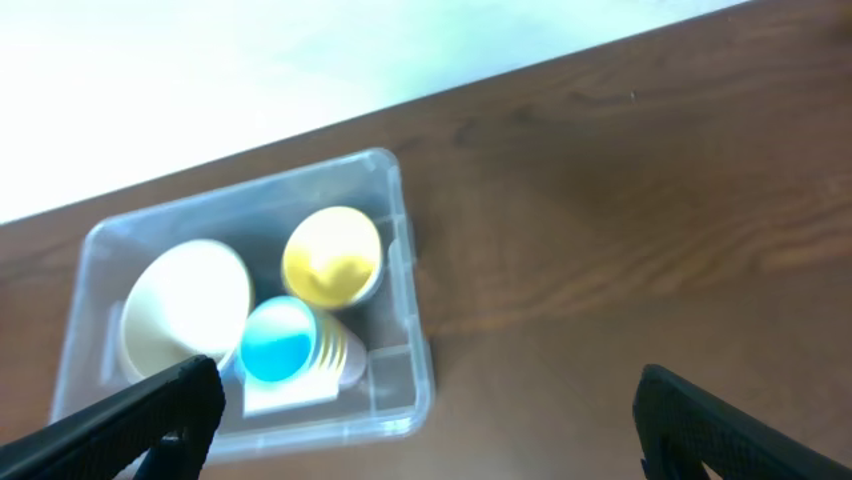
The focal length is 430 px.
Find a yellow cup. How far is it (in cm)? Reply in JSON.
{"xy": [333, 251], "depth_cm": 53.4}
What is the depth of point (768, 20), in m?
0.553
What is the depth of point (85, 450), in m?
0.063
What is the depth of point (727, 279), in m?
0.455
